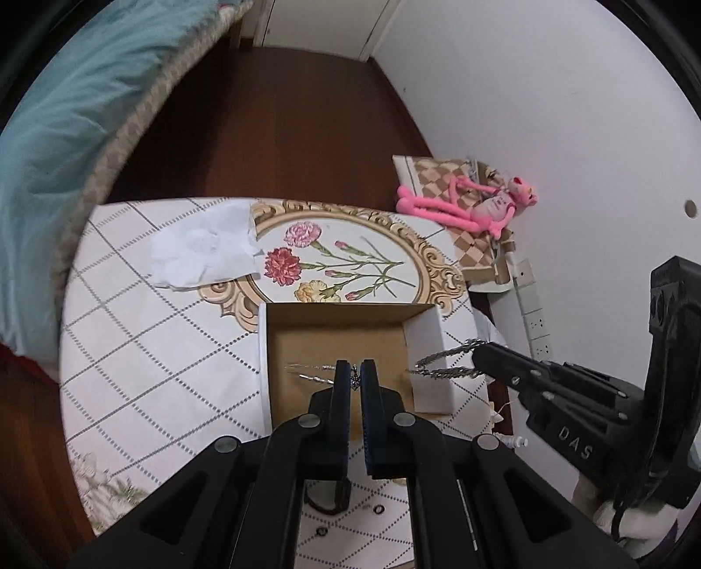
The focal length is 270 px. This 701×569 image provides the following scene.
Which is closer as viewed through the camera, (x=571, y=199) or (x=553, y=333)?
(x=571, y=199)

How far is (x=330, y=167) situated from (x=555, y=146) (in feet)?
2.814

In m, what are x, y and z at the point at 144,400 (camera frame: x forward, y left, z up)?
(0.200, 0.213, -0.106)

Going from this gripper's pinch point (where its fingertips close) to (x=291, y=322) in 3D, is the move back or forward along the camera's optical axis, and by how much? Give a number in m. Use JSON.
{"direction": "forward", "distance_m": 0.142}

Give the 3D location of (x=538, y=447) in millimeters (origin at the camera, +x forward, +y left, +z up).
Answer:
(666, -656, -531)

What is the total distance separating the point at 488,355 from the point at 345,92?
1719 mm

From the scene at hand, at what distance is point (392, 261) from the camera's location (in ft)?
1.201

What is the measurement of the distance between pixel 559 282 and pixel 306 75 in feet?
5.725

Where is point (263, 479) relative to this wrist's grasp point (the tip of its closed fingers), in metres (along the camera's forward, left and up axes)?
(-0.079, 0.021, -0.009)

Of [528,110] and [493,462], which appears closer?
[493,462]

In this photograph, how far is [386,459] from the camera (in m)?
0.068

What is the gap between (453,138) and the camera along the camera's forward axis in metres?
1.009

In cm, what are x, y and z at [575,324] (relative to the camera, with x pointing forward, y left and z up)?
(59.3, -66.5, -8.2)

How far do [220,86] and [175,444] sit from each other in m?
1.585

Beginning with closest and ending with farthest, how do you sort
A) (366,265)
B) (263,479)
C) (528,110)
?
(263,479)
(366,265)
(528,110)

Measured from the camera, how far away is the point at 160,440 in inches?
7.55

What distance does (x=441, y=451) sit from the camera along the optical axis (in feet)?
0.205

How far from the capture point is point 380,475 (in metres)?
0.068

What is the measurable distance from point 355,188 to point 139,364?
978 millimetres

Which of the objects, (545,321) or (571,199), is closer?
(571,199)

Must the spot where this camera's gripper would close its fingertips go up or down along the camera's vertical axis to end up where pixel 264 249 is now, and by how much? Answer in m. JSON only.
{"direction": "up", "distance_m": 0.091}

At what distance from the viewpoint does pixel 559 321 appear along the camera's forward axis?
65.0 centimetres

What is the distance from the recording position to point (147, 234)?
0.253 meters

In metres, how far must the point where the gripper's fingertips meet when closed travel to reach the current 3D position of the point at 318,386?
0.158

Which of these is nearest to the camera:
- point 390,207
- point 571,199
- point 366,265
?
point 366,265

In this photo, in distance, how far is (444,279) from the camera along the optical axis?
0.390 meters

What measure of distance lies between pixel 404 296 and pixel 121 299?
1.162ft
